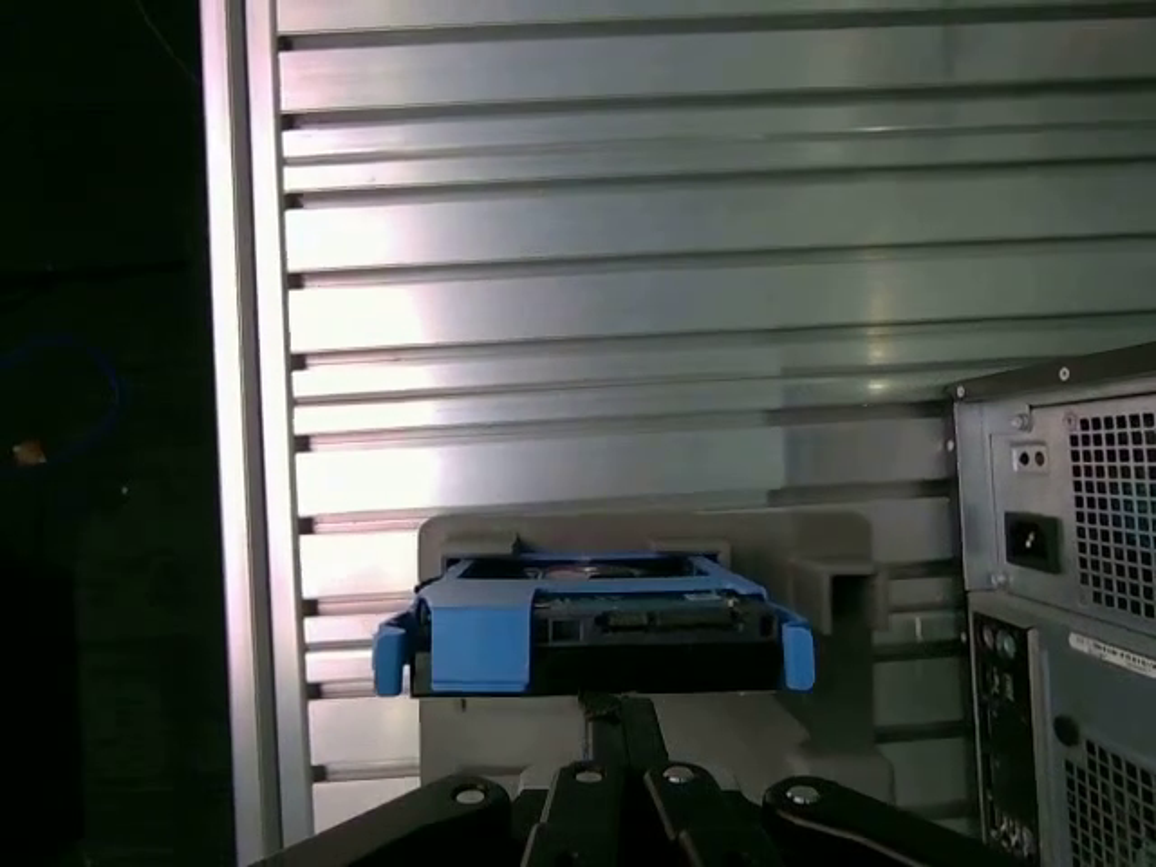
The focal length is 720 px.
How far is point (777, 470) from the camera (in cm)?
35.1
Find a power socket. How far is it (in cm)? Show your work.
Position in the image: (1030, 539)
Edge pixels: (1030, 568), (1033, 513)
Size in the image = sqrt((1033 - 1030)^2 + (568 - 513)^2) = 55 px
Actual size: about 2.5 cm
Depth = focal length * actual size / size in the image = 720 * 2.5 / 55 = 32.7 cm
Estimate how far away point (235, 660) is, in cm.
34.0
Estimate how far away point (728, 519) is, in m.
0.34
